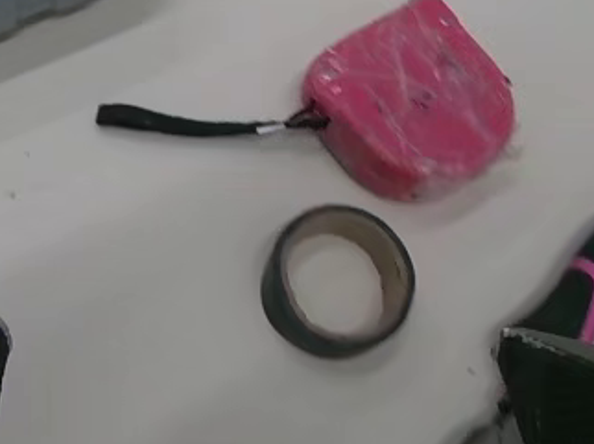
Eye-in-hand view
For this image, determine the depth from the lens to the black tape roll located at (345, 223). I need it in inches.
8.1 inches
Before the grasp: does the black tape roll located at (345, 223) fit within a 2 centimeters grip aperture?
no
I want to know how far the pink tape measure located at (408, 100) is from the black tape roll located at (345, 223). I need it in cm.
4.2 centimeters
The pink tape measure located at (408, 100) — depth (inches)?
8.3 inches
